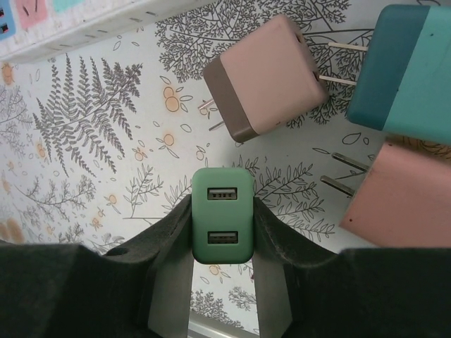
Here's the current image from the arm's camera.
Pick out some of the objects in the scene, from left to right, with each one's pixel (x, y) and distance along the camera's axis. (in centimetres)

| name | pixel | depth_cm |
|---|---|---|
| white power strip | [39, 29] | 17.9 |
| pink usb charger | [270, 77] | 11.5 |
| teal usb charger | [403, 87] | 9.2 |
| pink usb charger | [404, 200] | 10.0 |

